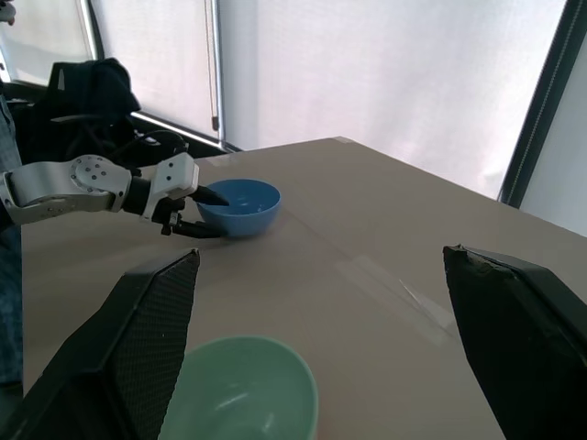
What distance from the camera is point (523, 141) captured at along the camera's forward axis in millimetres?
777

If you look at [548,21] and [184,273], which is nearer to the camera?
[184,273]

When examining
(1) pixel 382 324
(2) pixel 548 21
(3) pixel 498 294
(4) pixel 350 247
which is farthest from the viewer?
(2) pixel 548 21

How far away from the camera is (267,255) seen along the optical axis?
49.6 cm

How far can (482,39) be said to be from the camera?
0.804m

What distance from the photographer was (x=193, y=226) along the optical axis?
1.559 ft

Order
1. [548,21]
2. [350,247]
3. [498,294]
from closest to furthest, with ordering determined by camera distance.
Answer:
[498,294] → [350,247] → [548,21]

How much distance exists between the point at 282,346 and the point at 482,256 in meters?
0.219

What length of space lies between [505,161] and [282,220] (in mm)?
584

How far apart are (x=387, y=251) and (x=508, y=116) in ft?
1.752

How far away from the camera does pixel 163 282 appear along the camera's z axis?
0.077 metres

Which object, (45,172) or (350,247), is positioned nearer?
(45,172)

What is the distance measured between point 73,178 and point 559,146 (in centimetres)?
88.7

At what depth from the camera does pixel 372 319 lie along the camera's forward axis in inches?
15.64

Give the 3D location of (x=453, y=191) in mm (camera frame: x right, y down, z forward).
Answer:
(331, -58, 718)

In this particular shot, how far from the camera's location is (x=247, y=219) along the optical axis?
487 mm

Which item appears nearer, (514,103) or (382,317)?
(382,317)

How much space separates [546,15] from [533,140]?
0.244 metres

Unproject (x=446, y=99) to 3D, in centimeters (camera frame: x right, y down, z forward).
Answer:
(39.4, -30.0, 89.2)

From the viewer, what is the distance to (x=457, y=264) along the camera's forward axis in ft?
0.308

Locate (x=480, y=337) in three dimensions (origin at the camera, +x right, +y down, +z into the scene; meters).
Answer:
(0.044, 0.027, 0.083)

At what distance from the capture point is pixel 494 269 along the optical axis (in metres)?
0.077

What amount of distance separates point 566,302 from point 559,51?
879 mm
